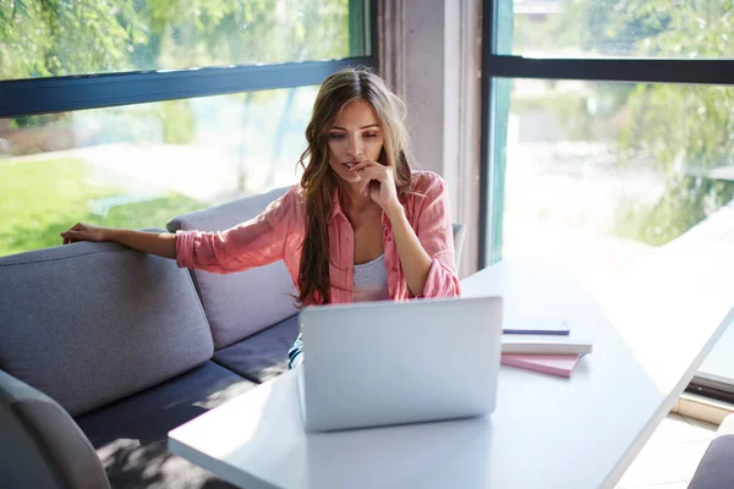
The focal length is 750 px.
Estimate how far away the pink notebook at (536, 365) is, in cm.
154.0
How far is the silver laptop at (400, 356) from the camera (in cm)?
125.0
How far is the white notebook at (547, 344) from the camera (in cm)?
156.8
